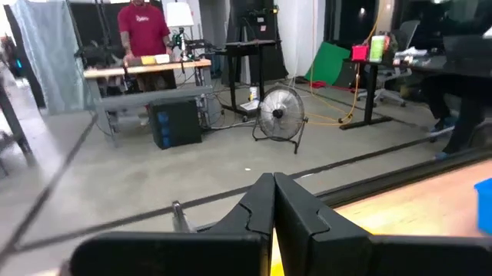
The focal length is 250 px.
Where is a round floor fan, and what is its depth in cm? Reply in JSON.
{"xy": [280, 119], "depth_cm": 233.1}
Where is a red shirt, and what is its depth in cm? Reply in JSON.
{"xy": [141, 19], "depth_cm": 244.2}
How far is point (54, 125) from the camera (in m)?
3.480
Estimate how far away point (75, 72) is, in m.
3.651
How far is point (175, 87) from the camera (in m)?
2.784
